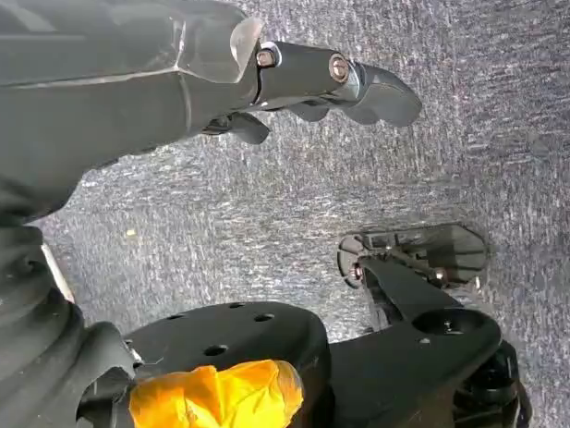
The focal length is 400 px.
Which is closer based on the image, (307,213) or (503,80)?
(503,80)

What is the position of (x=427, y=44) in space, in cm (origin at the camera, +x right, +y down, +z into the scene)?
(19.2, -22.8, 51.8)

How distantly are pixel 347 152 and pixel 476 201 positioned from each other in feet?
0.655

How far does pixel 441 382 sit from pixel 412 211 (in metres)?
0.422

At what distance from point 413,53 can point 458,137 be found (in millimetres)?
131

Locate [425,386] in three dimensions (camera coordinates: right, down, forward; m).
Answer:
(0.062, 0.076, 0.168)

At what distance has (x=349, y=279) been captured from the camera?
2.060ft

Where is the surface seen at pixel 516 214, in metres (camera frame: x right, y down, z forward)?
(0.306, 0.000, 0.497)

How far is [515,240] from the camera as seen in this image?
0.503 m

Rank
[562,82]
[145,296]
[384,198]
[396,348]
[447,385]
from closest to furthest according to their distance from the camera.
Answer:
[447,385], [396,348], [562,82], [384,198], [145,296]

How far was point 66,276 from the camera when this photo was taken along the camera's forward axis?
1.044m

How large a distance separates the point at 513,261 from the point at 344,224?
249 millimetres

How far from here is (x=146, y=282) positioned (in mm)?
897

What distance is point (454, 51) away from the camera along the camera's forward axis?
0.502 meters

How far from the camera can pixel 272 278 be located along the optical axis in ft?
2.368

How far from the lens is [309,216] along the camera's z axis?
658mm

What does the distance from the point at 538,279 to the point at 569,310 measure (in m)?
0.054

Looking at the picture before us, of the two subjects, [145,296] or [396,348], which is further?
[145,296]

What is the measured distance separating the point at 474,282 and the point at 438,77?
28.8 centimetres

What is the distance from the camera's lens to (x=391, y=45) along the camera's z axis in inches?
21.33

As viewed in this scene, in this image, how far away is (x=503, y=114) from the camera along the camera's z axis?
0.486m

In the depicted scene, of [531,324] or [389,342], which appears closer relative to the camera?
[389,342]

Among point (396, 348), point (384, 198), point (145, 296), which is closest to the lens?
point (396, 348)
